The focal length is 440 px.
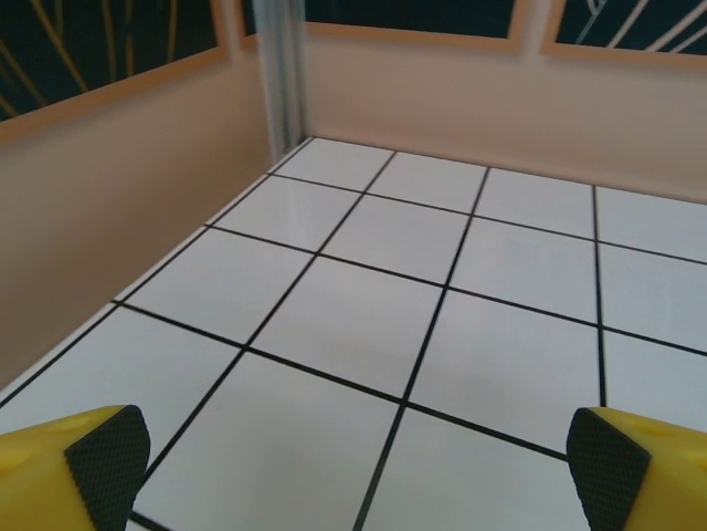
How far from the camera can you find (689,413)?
9.02 inches

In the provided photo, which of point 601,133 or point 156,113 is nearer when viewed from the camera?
point 156,113

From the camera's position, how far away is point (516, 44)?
41.2cm

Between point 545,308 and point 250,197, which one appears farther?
point 250,197

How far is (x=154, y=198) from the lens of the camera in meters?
0.358

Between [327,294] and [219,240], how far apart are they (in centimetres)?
11.1

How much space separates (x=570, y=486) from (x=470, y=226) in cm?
21.6

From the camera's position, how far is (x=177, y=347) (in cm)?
26.5

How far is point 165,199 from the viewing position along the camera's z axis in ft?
1.213

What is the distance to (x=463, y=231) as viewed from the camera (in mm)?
362

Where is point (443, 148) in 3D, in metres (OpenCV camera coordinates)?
(0.104, -0.135, 0.494)

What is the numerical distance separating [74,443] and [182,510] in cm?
14.4

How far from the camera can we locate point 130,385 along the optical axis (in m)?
0.243

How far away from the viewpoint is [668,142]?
0.406m

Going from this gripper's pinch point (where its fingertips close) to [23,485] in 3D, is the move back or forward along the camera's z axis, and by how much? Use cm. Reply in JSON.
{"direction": "back", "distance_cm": 3.1}

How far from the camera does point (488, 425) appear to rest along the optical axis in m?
0.224

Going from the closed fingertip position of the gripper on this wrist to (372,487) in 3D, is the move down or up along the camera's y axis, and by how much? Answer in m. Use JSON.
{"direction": "down", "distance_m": 0.067}

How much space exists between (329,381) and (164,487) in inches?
3.76

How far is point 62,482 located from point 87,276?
0.280 meters

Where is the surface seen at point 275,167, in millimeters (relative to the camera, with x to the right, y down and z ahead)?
(-79, -104, 454)

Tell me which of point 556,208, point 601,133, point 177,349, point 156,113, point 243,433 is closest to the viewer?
point 243,433

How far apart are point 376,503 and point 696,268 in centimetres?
29.7

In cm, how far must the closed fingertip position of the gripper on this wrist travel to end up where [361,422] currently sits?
14.0

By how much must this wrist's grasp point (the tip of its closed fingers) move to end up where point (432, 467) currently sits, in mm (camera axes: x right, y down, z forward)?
(37, 61, 113)

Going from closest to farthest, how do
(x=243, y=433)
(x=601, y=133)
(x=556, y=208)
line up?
(x=243, y=433) < (x=556, y=208) < (x=601, y=133)

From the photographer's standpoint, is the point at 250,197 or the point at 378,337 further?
the point at 250,197

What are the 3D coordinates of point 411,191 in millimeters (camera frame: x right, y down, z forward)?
(57, -72, 413)
